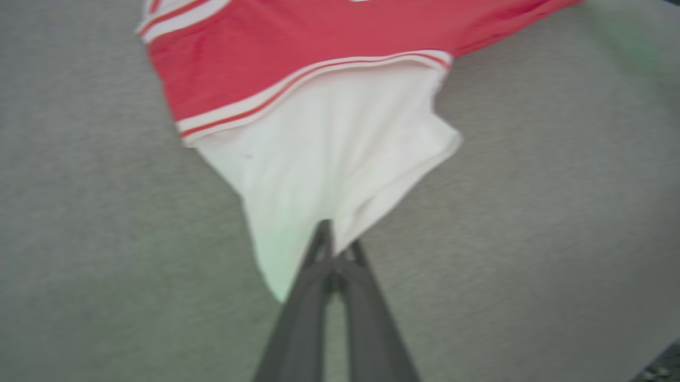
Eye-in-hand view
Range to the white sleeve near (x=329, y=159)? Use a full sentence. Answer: The distance from the camera to the white sleeve near (x=329, y=159) is 14 centimetres.
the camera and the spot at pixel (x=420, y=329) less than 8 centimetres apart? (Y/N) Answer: N
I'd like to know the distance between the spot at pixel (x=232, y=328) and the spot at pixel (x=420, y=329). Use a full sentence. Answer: The segment joining the spot at pixel (x=232, y=328) and the spot at pixel (x=420, y=329) has a length of 11 centimetres.
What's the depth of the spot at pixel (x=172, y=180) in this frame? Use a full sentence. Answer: The spot at pixel (x=172, y=180) has a depth from the camera of 16 centimetres.
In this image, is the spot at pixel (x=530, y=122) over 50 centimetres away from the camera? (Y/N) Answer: N
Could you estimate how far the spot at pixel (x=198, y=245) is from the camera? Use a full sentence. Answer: From the lens, the spot at pixel (x=198, y=245) is about 16 centimetres away.
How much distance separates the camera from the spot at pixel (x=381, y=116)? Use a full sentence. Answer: Relative to the camera, the spot at pixel (x=381, y=116) sits at a depth of 15 centimetres.
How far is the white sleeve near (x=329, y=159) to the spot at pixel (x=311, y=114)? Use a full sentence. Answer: The 3D distance between the white sleeve near (x=329, y=159) and the spot at pixel (x=311, y=114) comes to 3 centimetres.
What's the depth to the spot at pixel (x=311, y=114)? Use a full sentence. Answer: From where the picture was taken, the spot at pixel (x=311, y=114) is about 16 centimetres away.
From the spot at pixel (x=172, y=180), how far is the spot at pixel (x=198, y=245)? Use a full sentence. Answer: The 3D distance between the spot at pixel (x=172, y=180) and the spot at pixel (x=198, y=245) comes to 4 centimetres.
